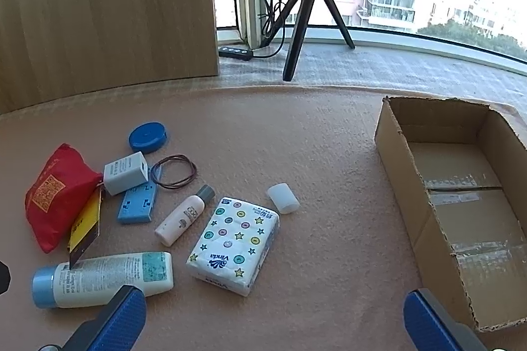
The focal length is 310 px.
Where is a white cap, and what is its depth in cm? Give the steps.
Pixel: (284, 199)
Edge pixels: (274, 185), (292, 211)
Size in the image = sqrt((292 - 274)**2 + (211 - 185)**2) = 32 px
Actual size ~ 3.2 cm
Distance from the camera = focal length * actual size / size in the image = 310 * 3.2 / 32 = 31.0 cm
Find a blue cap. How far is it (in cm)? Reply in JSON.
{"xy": [149, 136], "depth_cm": 35.4}
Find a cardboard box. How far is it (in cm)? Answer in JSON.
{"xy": [497, 251], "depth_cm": 25.2}
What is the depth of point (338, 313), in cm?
23.2
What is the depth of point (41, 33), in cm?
37.7
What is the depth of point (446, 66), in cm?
51.5
